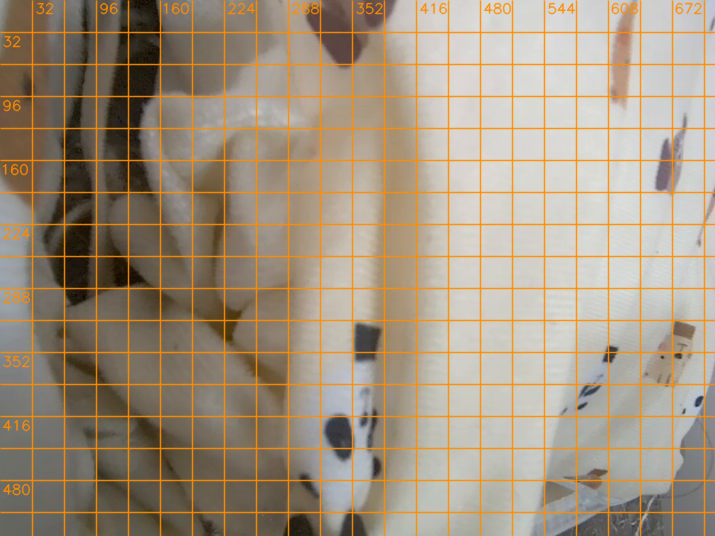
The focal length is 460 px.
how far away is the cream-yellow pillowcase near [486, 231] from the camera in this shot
roughly 0.089 m
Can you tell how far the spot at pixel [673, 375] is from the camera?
roughly 0.233 m
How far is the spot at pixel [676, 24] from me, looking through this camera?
roughly 0.149 m
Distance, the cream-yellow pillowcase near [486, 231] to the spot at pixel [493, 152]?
roughly 0.014 m
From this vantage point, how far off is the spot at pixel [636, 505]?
roughly 0.419 m
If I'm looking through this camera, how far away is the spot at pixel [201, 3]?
roughly 0.091 m
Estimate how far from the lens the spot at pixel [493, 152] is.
roughly 0.088 m
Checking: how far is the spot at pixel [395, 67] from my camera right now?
roughly 0.078 m
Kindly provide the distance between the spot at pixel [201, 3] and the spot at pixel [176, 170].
roughly 0.032 m
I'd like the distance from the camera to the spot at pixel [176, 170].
roughly 0.088 m
